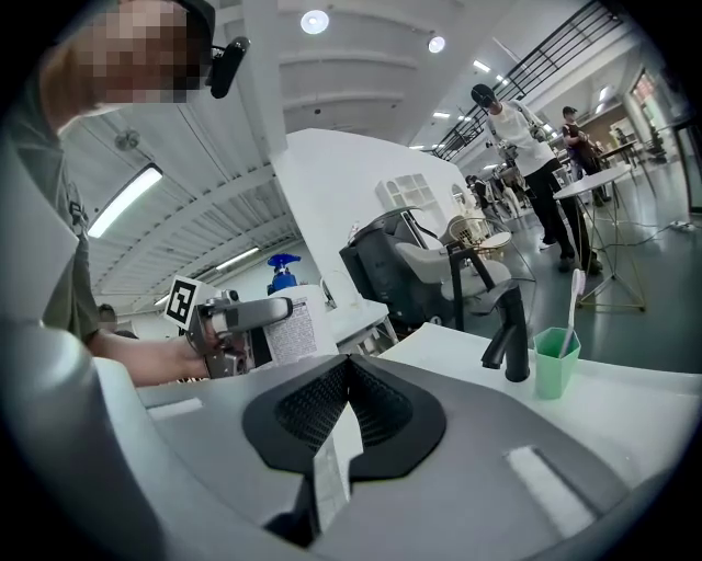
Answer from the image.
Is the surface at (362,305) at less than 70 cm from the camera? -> No.
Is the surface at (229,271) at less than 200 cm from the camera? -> No.
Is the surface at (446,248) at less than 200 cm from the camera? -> Yes.
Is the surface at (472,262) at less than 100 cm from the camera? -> Yes.
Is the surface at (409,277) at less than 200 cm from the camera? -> Yes.
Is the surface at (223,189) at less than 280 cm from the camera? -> Yes.
